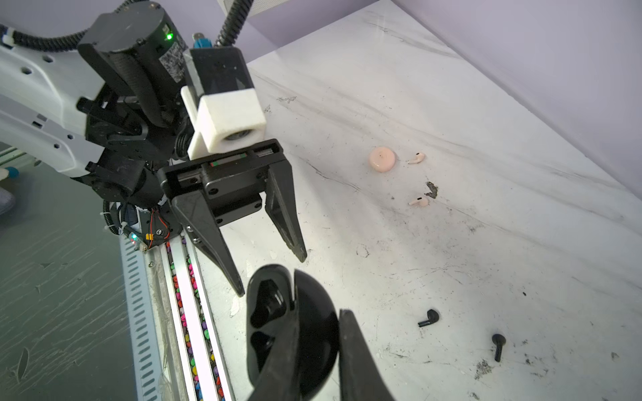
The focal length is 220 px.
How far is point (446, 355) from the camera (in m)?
0.317
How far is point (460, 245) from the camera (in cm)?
37.3
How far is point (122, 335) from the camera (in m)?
0.371
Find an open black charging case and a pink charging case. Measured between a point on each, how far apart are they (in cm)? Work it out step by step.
Open black charging case: pixel (305, 330), depth ≈ 8.6 cm
Pink charging case: pixel (382, 159), depth ≈ 42.9 cm
Difference in the image plane ≈ 17.2 cm
Depth difference = 42.9 - 8.6 = 34.3 cm
Total distance = √(difference in the image plane² + depth difference²) = √(17.2² + 34.3²) = 38.4 cm
